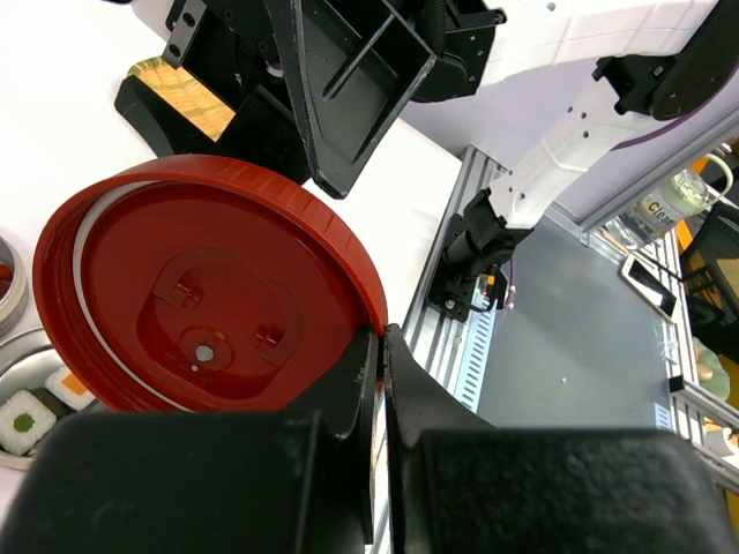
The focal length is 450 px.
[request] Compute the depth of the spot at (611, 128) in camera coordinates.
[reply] About 441 millimetres.
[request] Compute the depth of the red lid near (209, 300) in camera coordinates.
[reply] About 153 millimetres.
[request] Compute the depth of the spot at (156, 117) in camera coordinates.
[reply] About 226 millimetres.
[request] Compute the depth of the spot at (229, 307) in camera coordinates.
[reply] About 154 millimetres.
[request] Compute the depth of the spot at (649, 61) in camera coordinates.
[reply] About 385 millimetres.
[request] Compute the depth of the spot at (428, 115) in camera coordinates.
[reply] About 898 millimetres.
